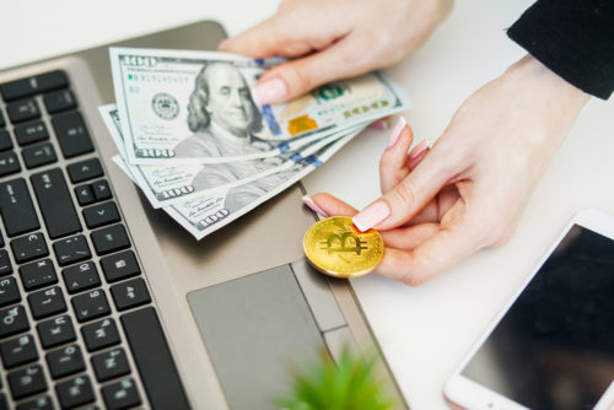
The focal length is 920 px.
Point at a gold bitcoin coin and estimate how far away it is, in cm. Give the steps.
Position in the image: (343, 248)
Edge pixels: (303, 239), (382, 255)
Span in the image = √((382 - 303)² + (255 - 239)²) = 81 px
True span ≈ 4.1 cm
Distance = focal length · true span / span in the image = 920 · 4.1 / 81 = 46.6 cm
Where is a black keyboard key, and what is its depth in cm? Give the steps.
Position in the image: (55, 203)
Edge pixels: (44, 172), (65, 235)
Span in the image = √((65 - 44)² + (235 - 172)²) = 66 px
True span ≈ 3.3 cm
Distance = focal length · true span / span in the image = 920 · 3.3 / 66 = 46.0 cm
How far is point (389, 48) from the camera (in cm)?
55.7
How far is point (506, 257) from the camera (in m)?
0.492
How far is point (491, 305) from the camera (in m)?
0.475
